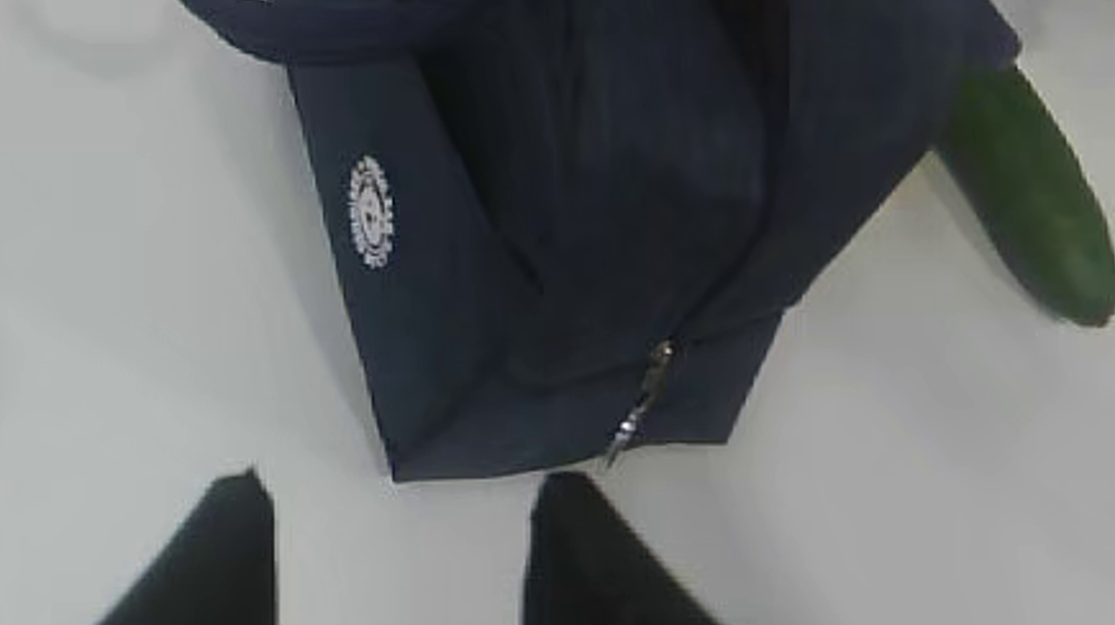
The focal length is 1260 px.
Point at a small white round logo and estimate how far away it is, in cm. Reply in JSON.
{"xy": [370, 190], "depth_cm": 40.0}
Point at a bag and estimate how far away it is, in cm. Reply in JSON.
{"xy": [621, 19], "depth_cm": 29.3}
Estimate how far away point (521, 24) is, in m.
0.30
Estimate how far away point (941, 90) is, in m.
0.32
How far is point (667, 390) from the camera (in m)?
0.38
